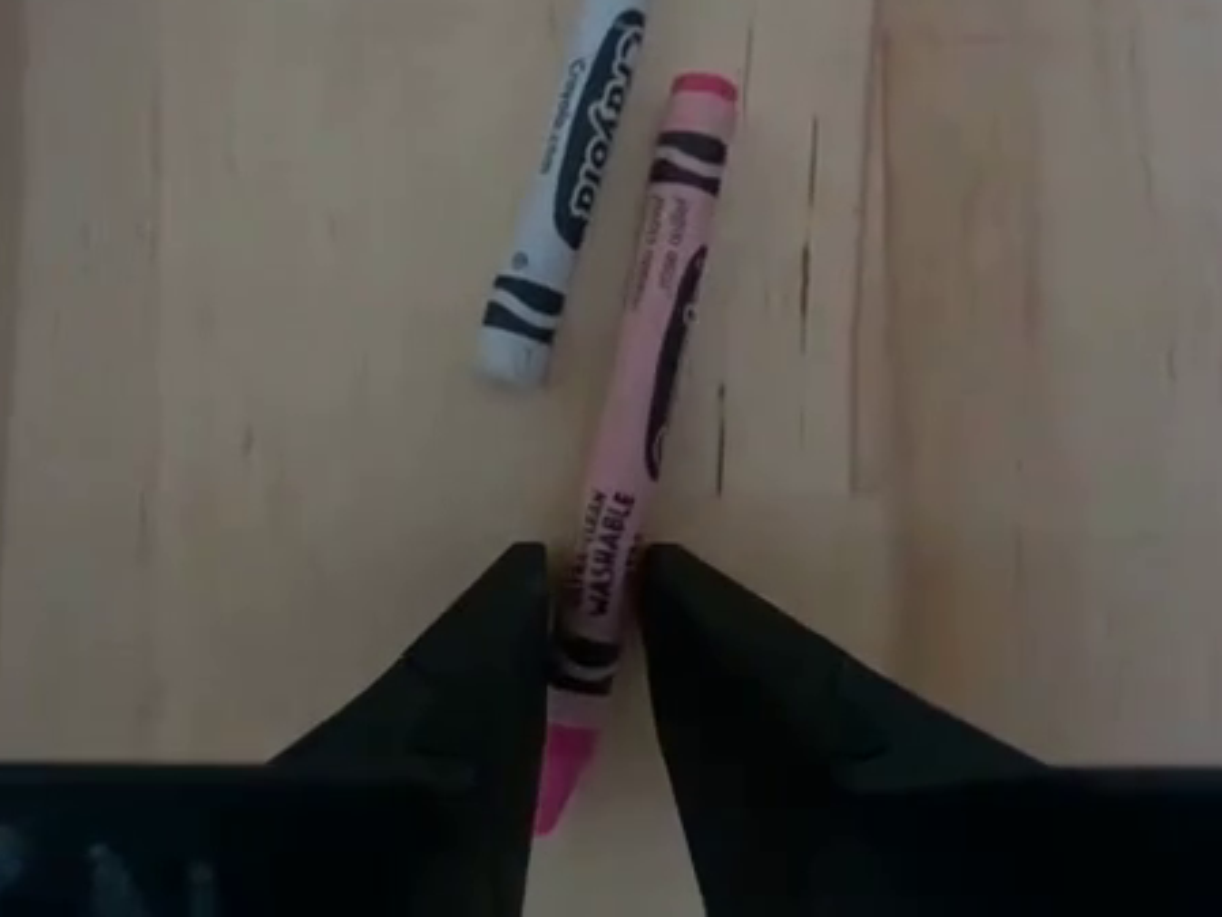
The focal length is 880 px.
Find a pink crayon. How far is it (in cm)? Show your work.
Location: (698, 129)
Endpoints: (544, 835), (708, 74)
Size in the image = √((708 − 544)² + (835 − 74)²) = 778 px
Physical size ≈ 8.0 cm
Distance = focal length × physical size / size in the image = 880 × 8.0 / 778 = 9.0 cm
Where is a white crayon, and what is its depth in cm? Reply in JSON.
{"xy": [521, 317], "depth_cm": 9.1}
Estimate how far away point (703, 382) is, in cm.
9.3
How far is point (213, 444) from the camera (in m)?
0.095
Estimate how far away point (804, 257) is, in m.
0.092
